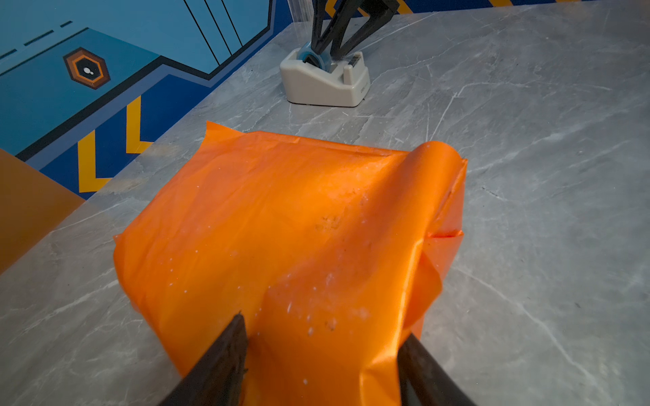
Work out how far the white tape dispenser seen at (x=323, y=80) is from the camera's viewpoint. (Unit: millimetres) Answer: About 291 mm from the camera.
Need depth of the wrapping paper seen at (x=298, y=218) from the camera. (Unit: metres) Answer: Around 0.116 m.
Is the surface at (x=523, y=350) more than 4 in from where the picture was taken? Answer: Yes
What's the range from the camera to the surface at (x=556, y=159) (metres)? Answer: I'd say 0.189 m.
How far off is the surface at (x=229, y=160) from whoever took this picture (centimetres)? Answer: Estimated at 16.2 cm.
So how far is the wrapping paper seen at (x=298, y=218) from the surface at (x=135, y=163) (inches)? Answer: They're about 14.5 in apart.
